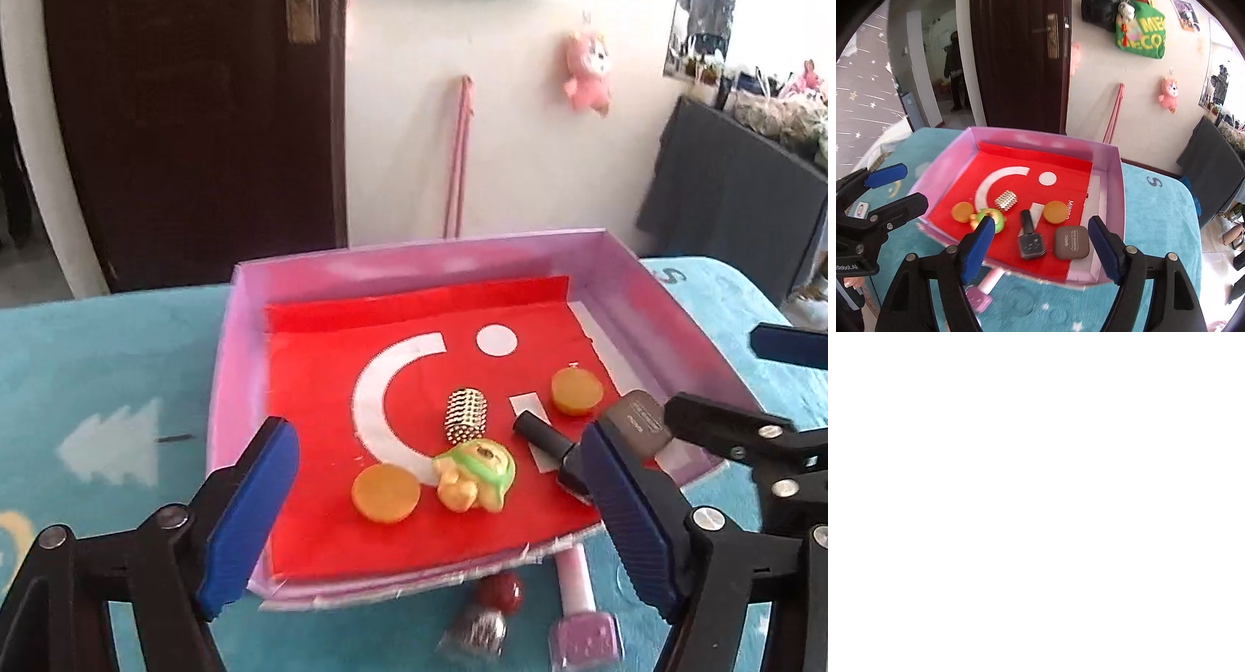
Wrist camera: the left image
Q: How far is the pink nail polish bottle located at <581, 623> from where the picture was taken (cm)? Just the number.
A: 18.3
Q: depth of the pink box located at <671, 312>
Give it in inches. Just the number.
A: 11.9
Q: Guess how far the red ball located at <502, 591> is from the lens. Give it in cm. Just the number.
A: 19.8
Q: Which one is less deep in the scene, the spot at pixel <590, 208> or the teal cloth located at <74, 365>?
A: teal cloth located at <74, 365>
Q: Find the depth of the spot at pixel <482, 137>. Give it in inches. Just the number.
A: 47.4
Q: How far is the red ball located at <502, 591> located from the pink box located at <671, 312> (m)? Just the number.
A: 0.234
